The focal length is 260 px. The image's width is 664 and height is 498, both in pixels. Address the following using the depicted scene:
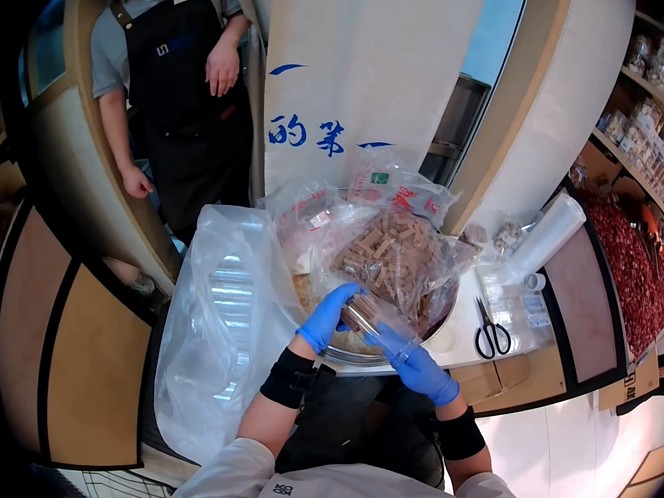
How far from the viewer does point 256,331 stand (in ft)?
1.410

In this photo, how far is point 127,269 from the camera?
0.795 m

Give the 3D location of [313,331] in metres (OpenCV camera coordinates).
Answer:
(-0.031, 0.132, 0.397)

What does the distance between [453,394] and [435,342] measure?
0.229 meters

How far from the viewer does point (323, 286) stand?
23.14 inches

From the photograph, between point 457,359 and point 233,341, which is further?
point 457,359

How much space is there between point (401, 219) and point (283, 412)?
487 mm

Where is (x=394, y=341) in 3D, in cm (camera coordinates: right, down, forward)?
(9.8, 14.9, 38.0)

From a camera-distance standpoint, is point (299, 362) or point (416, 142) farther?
point (416, 142)

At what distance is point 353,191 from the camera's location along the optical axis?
0.673 metres

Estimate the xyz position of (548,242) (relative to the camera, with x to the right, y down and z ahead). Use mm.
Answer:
(627, -19, 544)

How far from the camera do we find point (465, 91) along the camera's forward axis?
60.4 centimetres

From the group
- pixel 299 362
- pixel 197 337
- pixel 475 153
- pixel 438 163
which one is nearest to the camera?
pixel 299 362

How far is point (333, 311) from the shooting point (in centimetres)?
40.2

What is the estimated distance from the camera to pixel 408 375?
35.1 cm

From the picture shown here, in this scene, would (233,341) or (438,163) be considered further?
(438,163)

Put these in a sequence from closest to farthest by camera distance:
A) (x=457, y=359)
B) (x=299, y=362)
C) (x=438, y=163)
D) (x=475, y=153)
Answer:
(x=299, y=362) → (x=457, y=359) → (x=475, y=153) → (x=438, y=163)

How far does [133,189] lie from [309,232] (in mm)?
522

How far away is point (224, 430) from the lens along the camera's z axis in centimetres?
32.8

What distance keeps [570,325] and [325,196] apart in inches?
32.34

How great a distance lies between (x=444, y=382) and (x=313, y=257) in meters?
0.367

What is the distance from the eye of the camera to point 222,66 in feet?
1.467

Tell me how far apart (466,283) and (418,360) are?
0.374 m
